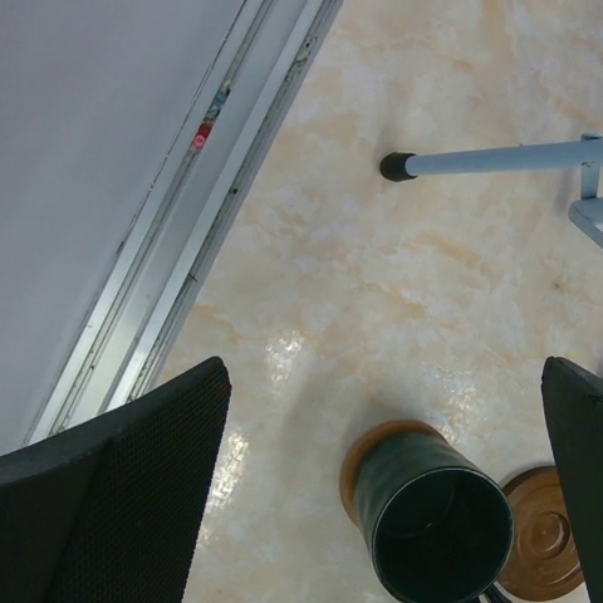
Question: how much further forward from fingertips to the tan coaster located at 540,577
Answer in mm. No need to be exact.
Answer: 30 mm

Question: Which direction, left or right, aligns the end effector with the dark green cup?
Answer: right

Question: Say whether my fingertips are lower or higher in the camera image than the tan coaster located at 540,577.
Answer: higher

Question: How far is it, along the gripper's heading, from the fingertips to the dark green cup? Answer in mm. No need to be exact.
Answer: 53 mm

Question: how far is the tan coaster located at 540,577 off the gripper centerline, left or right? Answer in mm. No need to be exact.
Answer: 126 mm to the right

